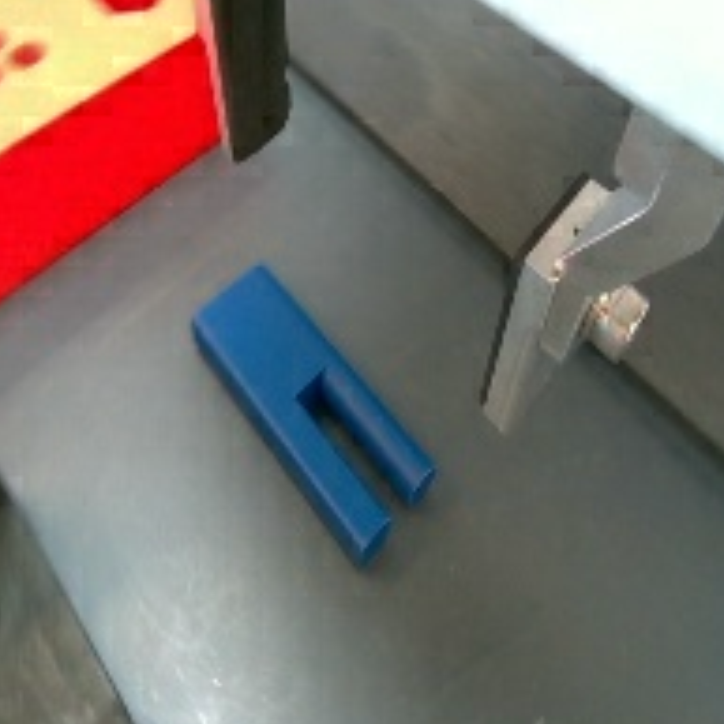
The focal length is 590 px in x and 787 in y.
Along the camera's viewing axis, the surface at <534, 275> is 4.5 inches out.
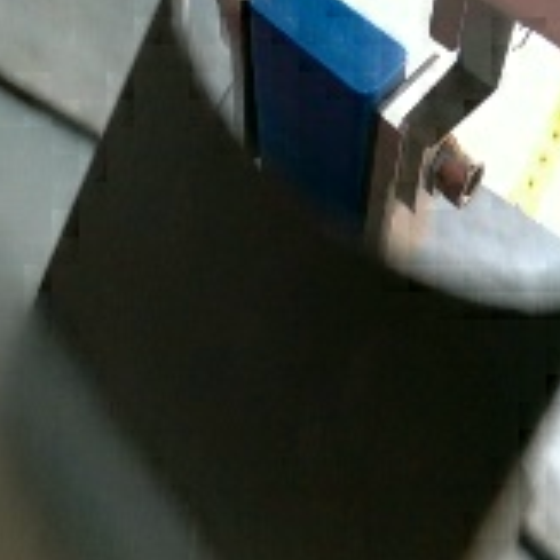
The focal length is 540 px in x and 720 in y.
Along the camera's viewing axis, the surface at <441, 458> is 3.6 inches out.
